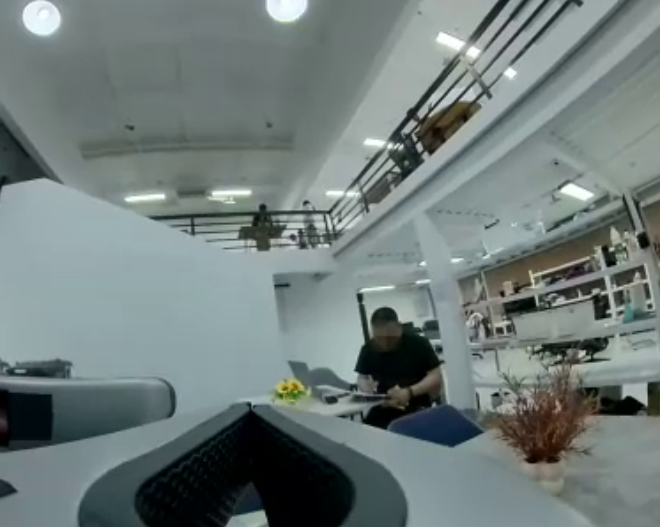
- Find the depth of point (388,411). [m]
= 1.638
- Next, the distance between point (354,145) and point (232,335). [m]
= 5.353
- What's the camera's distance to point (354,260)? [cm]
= 536.6
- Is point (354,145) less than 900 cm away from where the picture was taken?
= yep
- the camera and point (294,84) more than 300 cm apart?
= yep
